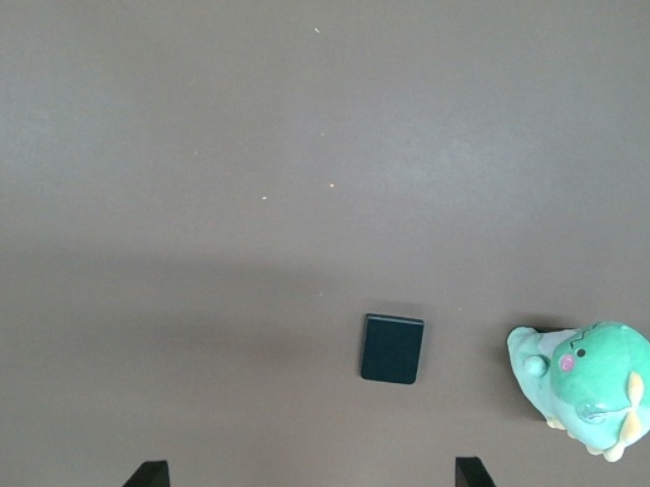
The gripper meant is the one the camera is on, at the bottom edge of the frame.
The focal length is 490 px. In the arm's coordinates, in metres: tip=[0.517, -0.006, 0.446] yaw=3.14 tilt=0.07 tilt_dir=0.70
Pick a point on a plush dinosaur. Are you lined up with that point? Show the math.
Plush dinosaur: at (596, 382)
Where the gripper would land: (351, 281)
Offset right in the image ≈ 0.231 m
Offset up in the image ≈ -0.073 m
Image right, in the arm's axes = (cos(yaw), sin(yaw)) = (cos(3.14), sin(3.14)) = (-1.000, 0.002)
Image up, in the arm's axes = (-sin(yaw), cos(yaw)) = (-0.002, -1.000)
Move = offset right × image right + offset up × image up = 0.231 × (-1.000, 0.002) + (-0.073) × (-0.002, -1.000) = (-0.231, 0.073) m
Target = tip + move = (0.517, -0.006) + (-0.231, 0.073) = (0.286, 0.067) m
Length of the move = √((-0.231)² + 0.073²) = 0.242 m
Lined up (within 0.02 m)? 0.242 ≥ 0.02, so no
